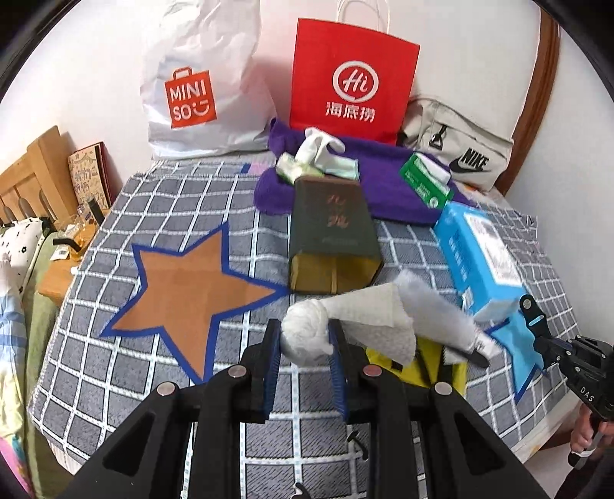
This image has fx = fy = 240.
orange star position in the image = column 184, row 292
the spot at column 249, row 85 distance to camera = 11.1 in.
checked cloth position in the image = column 154, row 361
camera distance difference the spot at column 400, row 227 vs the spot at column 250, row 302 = 3.7 in.
